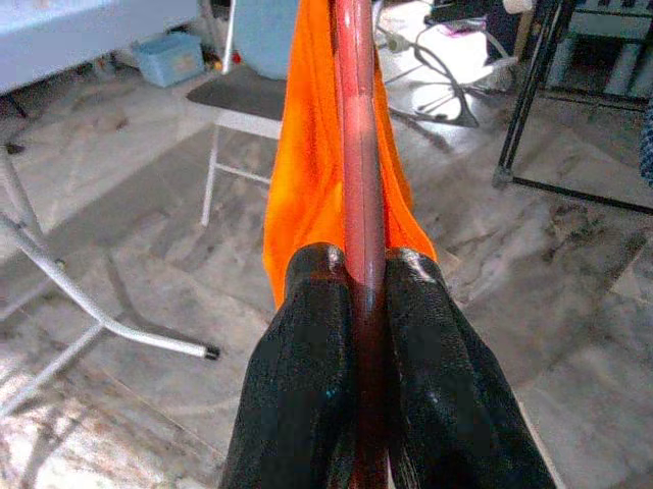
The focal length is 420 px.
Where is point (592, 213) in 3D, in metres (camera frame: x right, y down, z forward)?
(0.791, -0.095, 1.247)

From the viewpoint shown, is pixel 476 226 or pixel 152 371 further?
pixel 476 226

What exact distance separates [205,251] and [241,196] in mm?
260

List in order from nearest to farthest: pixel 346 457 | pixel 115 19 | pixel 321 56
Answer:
pixel 346 457 → pixel 321 56 → pixel 115 19

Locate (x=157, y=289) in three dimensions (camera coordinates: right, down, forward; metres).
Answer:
(-0.446, 0.117, 1.060)

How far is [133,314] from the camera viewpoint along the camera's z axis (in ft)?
3.31

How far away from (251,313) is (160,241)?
39.4 cm

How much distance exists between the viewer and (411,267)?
8.4 cm

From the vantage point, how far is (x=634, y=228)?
1.20 m

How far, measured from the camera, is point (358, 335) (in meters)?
0.08

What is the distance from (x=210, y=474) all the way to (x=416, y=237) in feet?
2.66

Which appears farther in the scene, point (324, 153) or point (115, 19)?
point (115, 19)

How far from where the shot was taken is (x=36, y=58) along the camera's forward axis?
0.36 m

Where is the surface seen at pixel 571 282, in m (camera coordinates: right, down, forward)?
(0.616, 0.098, 1.055)

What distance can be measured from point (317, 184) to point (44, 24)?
1.221 ft

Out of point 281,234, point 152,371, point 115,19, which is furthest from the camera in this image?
point 152,371

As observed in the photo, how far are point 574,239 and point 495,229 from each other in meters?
0.22

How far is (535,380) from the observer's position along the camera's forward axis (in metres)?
0.87

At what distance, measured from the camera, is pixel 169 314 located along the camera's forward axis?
100.3 centimetres

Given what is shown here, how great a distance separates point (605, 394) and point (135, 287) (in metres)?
1.11

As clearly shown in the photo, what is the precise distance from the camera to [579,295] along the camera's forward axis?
3.364 feet

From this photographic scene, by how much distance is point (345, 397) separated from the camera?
5.8 centimetres

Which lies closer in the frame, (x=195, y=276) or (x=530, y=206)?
(x=195, y=276)
